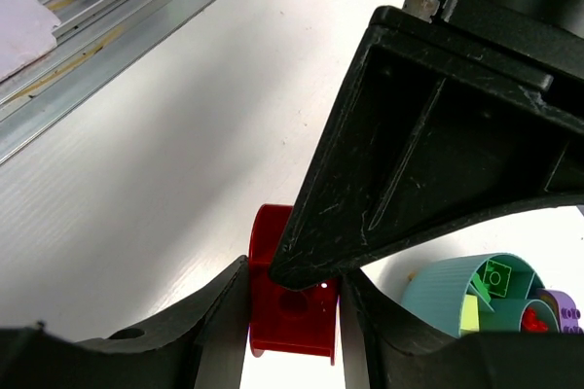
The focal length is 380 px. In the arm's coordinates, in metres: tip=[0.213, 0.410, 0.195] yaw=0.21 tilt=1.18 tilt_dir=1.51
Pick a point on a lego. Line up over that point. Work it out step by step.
Lego: pixel (293, 320)
Spot straight below the gripper: (295, 265)
Error right in the image ≈ -0.008 m
Error up in the image ≈ -0.021 m
Image right, in the arm's axes = (cos(yaw), sin(yaw)) = (cos(0.21), sin(0.21)) = (0.978, 0.208)
Image up, in the arm's axes = (-sin(yaw), cos(yaw)) = (-0.208, 0.978)
Move = error right × image right + error up × image up = -0.008 × (0.978, 0.208) + (-0.021) × (-0.208, 0.978) = (-0.003, -0.022) m
New position = tip + move = (0.213, 0.410) + (-0.003, -0.022) = (0.210, 0.388) m
Distance to move = √((-0.003)² + (-0.022)²) = 0.022 m
Lined up before the move (within 0.02 m)? 0.022 ≥ 0.02, so no
